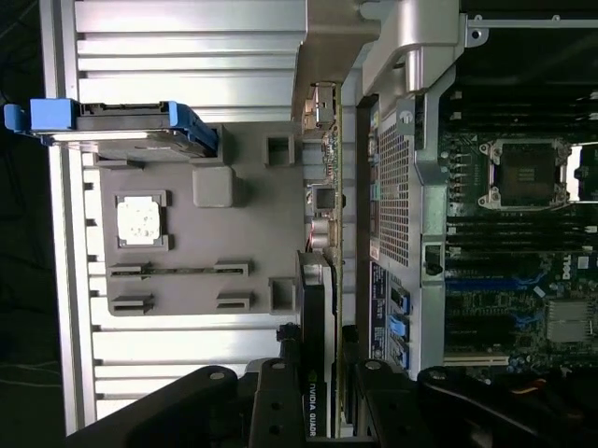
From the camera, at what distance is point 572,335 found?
398mm

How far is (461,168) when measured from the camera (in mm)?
386

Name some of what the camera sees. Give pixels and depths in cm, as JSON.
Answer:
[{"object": "case wall", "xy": [392, 178], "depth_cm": 30.5}, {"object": "tray", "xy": [234, 271], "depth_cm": 38.0}, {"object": "gpu", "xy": [318, 299], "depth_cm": 13.5}]

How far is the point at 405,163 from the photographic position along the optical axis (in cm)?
27.2

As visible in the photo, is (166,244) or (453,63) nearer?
(453,63)

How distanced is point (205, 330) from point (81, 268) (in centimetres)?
15.4

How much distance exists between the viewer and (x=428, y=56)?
23.4 cm

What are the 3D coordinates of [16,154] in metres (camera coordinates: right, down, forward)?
(-0.964, -0.254, 1.244)

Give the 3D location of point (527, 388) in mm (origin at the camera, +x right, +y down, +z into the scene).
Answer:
(234, 163, 370)

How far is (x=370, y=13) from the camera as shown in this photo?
0.386 m

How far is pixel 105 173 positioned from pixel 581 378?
558mm

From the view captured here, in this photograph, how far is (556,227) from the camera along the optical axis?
1.282 feet

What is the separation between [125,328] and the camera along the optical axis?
0.418 meters

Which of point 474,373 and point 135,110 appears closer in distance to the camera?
point 135,110

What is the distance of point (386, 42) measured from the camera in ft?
0.861

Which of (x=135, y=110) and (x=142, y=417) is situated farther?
(x=135, y=110)

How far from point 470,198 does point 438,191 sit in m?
0.178

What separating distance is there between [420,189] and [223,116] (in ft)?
0.805
